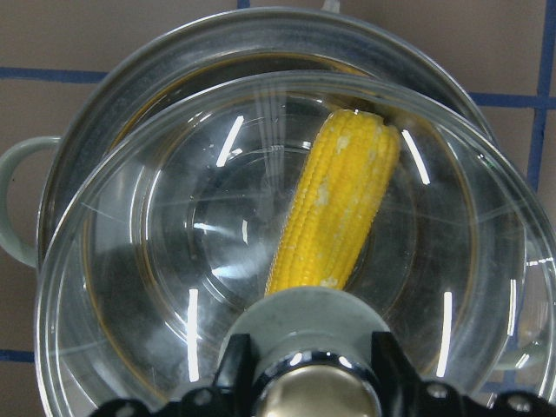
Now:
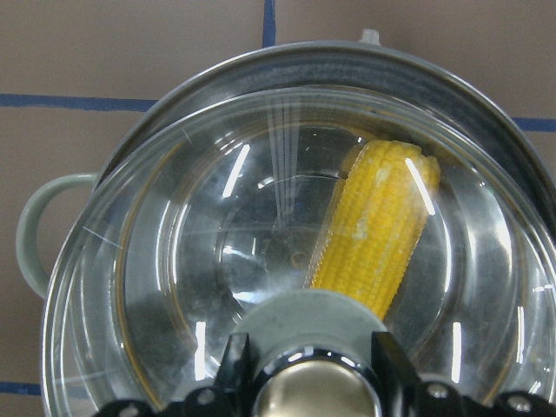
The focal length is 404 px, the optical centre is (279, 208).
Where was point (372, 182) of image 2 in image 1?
[333, 150]
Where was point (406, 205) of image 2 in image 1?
[364, 171]
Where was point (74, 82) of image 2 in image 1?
[49, 54]
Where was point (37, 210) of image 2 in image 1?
[6, 173]
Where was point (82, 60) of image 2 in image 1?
[57, 32]
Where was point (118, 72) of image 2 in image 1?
[93, 44]
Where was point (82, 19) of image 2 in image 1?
out of view
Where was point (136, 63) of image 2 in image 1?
[111, 36]
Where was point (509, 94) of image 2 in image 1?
[478, 69]
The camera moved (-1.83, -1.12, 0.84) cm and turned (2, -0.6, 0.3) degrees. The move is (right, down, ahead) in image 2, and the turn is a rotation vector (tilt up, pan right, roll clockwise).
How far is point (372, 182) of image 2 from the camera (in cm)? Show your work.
In image 1: (333, 150)
Lens distortion: small
Corrected for the turn = (333, 150) rotated by (-2, 0.6, -0.3) degrees = (337, 164)
Disparity in x = 337 − 372 = -35 px
Pixels from centre = 337 − 279 = 58 px
Depth = (focal length × move right − pixels from centre × move ahead) / disparity = (404 × (-1.83) − 58 × 0.84) / (-35) = (-739.32 − 48.72) / (-35) = -788.04 / (-35) = 22.5 cm
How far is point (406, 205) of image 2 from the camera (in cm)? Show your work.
In image 1: (364, 171)
Lens distortion: small
Corrected for the turn = (364, 171) rotated by (-2, 0.6, -0.3) degrees = (368, 185)
Disparity in x = 368 − 406 = -38 px
Pixels from centre = 368 − 279 = 89 px
Depth = (focal length × move right − pixels from centre × move ahead) / disparity = (404 × (-1.83) − 89 × 0.84) / (-38) = (-739.32 − 74.76) / (-38) = -814.08 / (-38) = 21.4 cm
